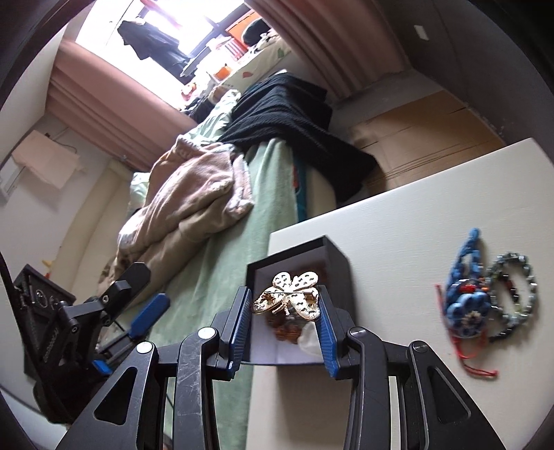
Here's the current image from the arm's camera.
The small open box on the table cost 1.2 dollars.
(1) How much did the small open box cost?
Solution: 1.2 dollars
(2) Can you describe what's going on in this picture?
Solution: A black robotic gripper holds a gold butterfly ornament above an open box on a white table with beaded jewelry, beside a bed with green covers and piled clothes.
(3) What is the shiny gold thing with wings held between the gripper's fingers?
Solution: A butterfly-shaped ornament, like a brooch
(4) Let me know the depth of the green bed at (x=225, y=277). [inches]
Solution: The green bed at (x=225, y=277) lies at roughly 14.2 in from the camera.
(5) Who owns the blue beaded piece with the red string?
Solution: I can't tell that from the photo
